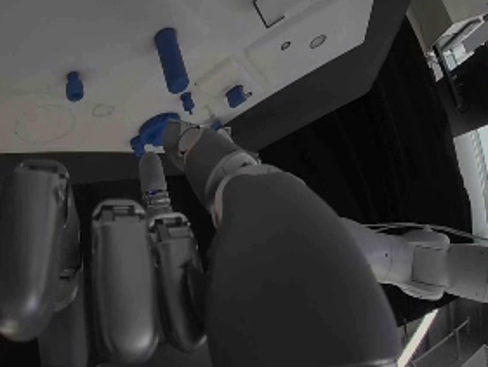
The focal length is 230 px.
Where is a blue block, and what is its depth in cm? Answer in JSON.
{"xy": [176, 73], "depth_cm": 14.8}
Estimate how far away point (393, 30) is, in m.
0.281
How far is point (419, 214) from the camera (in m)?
1.066
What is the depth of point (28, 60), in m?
0.109
